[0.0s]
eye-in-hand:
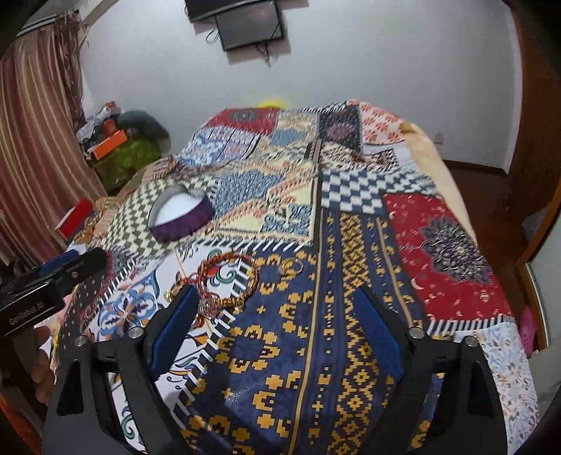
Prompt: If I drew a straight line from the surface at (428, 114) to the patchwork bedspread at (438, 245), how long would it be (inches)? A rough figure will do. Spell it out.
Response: Fifty-nine inches

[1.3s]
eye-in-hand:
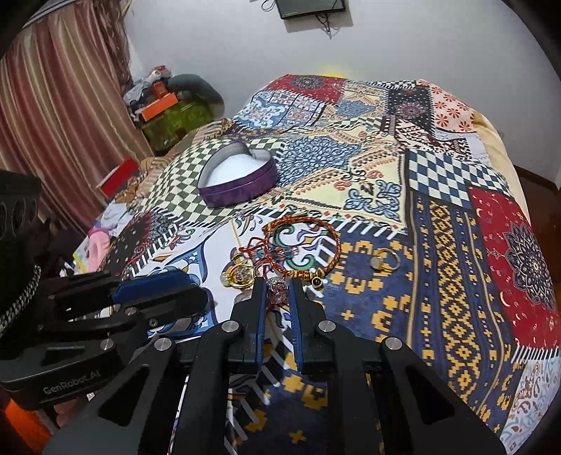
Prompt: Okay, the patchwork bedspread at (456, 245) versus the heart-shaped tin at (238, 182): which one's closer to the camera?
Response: The patchwork bedspread

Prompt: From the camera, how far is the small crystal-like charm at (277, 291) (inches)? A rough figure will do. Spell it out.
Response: Five inches

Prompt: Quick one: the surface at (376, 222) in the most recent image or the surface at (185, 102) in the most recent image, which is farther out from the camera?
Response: The surface at (185, 102) in the most recent image

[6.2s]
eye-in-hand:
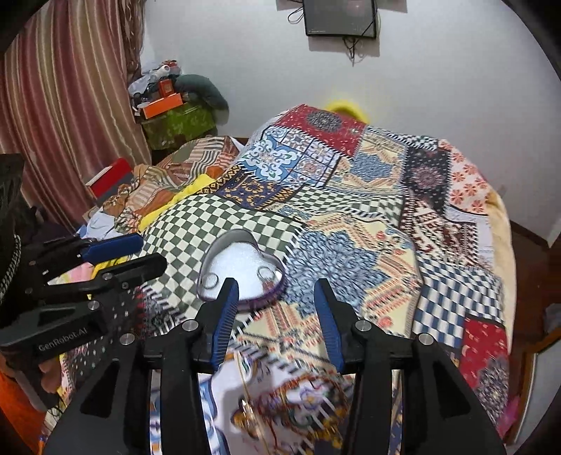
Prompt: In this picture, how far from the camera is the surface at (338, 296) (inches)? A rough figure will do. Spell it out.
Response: Nine inches

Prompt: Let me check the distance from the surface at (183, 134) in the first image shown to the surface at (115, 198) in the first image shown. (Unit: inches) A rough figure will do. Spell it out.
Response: Thirty-six inches

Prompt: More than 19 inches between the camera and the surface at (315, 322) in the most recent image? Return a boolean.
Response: False

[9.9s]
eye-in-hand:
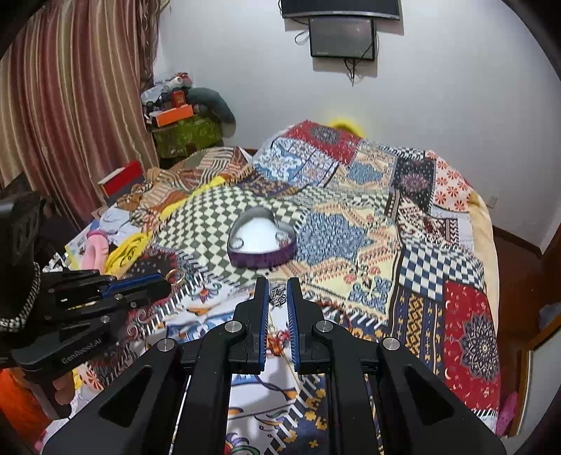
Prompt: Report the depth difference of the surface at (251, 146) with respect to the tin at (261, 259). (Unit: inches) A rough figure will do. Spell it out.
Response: Fifty-seven inches

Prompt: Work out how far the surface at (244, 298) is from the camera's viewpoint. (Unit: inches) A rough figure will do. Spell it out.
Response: Nine inches

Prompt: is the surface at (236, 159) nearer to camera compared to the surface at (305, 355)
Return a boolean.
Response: False

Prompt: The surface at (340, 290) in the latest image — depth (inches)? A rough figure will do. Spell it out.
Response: Nine inches

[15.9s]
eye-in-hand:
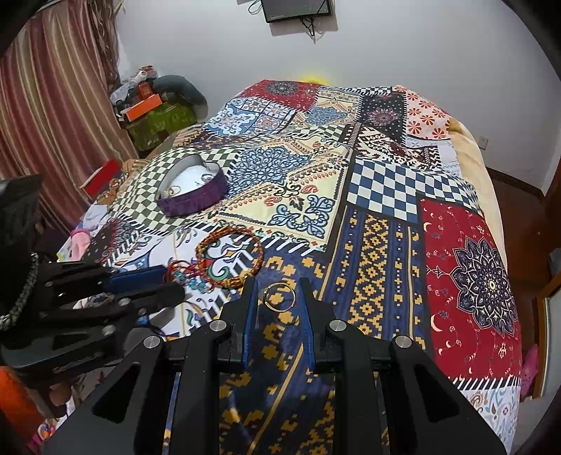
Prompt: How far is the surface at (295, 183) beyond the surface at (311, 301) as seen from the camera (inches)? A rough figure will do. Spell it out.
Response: Five inches

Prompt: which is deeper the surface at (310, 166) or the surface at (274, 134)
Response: The surface at (274, 134)

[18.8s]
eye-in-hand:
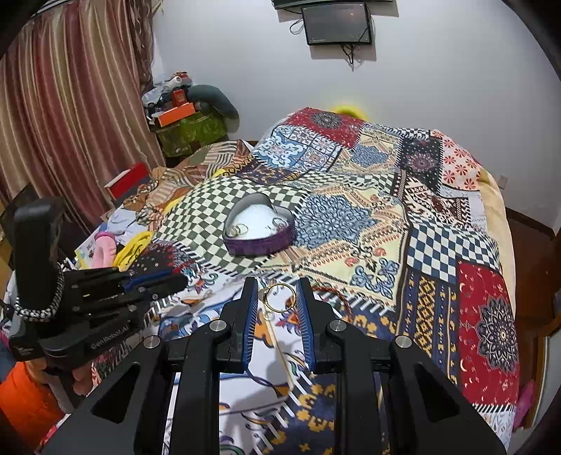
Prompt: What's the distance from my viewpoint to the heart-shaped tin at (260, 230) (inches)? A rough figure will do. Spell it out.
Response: Twelve inches

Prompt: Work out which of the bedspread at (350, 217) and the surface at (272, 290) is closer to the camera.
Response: The surface at (272, 290)

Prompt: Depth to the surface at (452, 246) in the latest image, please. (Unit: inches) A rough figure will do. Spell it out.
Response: Nine inches

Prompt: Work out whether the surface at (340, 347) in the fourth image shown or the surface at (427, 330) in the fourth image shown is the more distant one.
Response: The surface at (427, 330) in the fourth image shown

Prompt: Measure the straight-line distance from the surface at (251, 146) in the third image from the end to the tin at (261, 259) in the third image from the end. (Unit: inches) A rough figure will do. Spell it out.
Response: Sixty-five inches

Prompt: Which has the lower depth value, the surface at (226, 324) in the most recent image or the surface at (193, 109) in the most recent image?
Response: The surface at (226, 324) in the most recent image

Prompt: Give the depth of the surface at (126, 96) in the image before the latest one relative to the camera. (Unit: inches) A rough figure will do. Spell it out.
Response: Forty-nine inches

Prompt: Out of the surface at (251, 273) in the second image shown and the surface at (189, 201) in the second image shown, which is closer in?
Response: The surface at (251, 273) in the second image shown

